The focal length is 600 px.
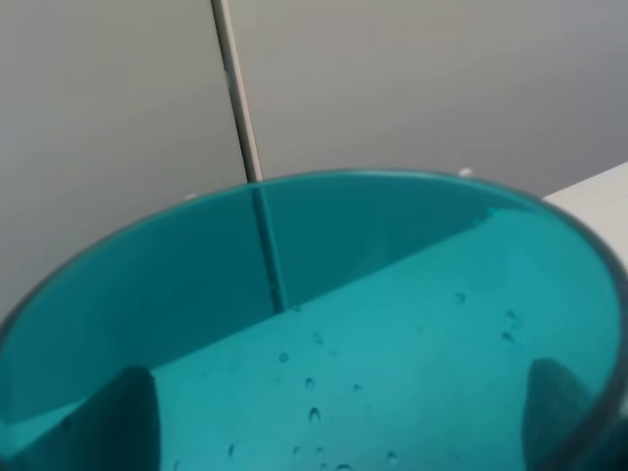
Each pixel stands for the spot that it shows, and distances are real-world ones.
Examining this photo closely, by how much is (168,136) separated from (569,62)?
0.862 feet

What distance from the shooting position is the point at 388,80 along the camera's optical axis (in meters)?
0.354

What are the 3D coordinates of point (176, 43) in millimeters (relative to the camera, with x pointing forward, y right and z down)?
(300, -68, -94)

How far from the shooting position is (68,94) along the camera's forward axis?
29.4 cm

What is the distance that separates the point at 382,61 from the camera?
346 mm

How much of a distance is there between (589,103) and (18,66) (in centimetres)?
35.4

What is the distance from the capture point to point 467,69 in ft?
1.213

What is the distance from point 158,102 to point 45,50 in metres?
0.056

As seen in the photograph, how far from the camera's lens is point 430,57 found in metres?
0.356

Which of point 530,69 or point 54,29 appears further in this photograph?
point 530,69

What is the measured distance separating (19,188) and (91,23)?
0.300ft

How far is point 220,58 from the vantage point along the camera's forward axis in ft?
1.023

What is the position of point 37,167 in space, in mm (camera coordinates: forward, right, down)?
(304, -139, -33)

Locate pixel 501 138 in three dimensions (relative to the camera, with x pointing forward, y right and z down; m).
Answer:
(0.402, 0.127, -0.063)

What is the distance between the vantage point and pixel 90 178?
1.038ft

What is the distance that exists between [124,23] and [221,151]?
0.083 meters

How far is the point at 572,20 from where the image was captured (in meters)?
0.380

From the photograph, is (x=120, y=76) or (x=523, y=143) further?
(x=523, y=143)

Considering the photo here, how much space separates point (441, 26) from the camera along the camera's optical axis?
349 mm

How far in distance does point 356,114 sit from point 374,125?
0.048 feet
